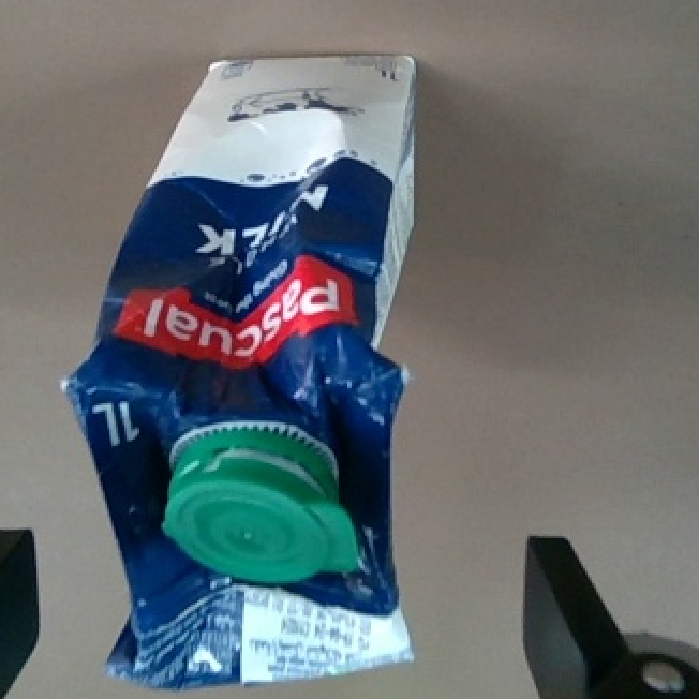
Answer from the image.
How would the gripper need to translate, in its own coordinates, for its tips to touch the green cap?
Move 4 millimetres left, 19 millimetres up and 20 millimetres back.

